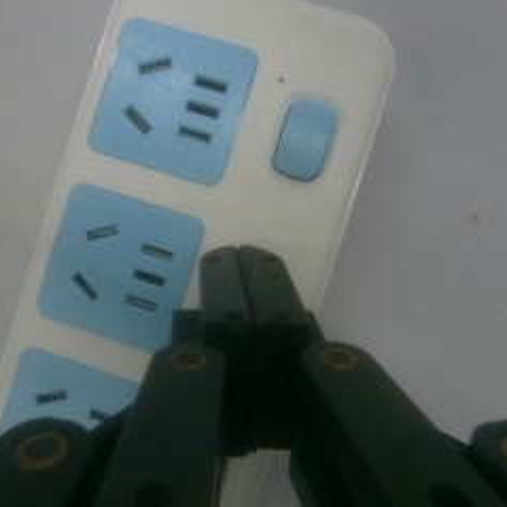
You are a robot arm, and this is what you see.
Q1. To give the blue switch at 310,119 more sideways clearance from the white plastic three-socket power strip at 225,119, which way should the blue switch at 310,119 be slid in the image, left or right?
A1. right

Q2. If the blue switch at 310,119 were packed so it is in the same image column as the white plastic three-socket power strip at 225,119, would that mean pushing it left?
A2. yes

